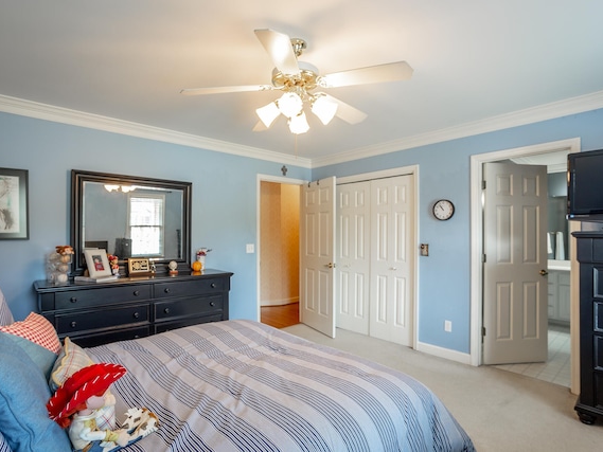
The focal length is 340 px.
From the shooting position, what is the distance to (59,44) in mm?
1910

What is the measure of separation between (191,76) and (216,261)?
7.32ft

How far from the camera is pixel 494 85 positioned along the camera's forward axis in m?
2.50

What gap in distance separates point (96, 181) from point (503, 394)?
4.00m

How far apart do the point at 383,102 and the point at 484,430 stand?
2.50 m

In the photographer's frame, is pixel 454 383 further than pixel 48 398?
Yes

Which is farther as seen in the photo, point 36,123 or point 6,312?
point 36,123

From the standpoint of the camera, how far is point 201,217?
3868 mm

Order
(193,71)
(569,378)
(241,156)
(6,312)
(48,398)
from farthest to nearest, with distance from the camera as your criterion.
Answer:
1. (241,156)
2. (569,378)
3. (193,71)
4. (6,312)
5. (48,398)

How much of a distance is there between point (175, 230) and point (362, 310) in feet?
8.39

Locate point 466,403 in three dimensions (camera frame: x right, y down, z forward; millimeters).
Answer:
(1281, 1382, 2665)

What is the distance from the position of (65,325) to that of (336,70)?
2765mm

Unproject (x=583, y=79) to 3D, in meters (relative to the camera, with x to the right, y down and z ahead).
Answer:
(1.98, -1.03, 2.44)

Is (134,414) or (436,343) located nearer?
(134,414)

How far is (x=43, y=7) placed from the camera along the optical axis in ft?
5.22

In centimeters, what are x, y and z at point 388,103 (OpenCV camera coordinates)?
(71, -101, 281)

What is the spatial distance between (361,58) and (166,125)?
2.15 m

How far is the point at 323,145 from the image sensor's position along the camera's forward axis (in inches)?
164

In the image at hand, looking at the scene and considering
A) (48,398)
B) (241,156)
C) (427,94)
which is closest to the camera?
(48,398)

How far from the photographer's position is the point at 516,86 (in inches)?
99.2

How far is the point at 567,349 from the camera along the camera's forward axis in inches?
155

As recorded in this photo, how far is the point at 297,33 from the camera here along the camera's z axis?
1831 mm

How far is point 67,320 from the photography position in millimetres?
2576
